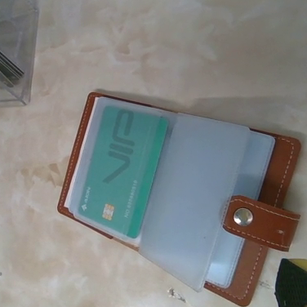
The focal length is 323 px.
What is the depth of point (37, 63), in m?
0.31
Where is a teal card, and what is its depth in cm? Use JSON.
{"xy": [124, 170], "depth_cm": 23.0}
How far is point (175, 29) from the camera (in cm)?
23.3
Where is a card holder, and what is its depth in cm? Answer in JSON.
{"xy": [185, 199], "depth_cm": 20.1}
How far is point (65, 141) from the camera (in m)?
0.28
